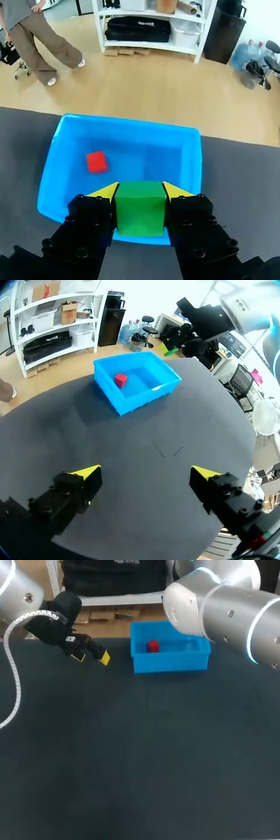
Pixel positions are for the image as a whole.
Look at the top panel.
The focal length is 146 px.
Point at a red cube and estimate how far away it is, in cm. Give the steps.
Position in the image: (96, 162)
Edge pixels: (94, 152), (99, 173)
Size in pixels = sqrt((99 - 94)^2 + (173 - 152)^2) = 22 px
True size: about 3.5 cm
Depth = focal length * true size / size in pixels = 146 * 3.5 / 22 = 23.2 cm
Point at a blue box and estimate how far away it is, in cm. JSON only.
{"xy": [71, 150], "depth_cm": 24.5}
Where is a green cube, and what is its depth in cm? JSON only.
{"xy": [138, 208], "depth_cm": 8.5}
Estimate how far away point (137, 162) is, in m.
0.256
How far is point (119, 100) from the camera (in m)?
1.204
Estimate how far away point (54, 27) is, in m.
2.024
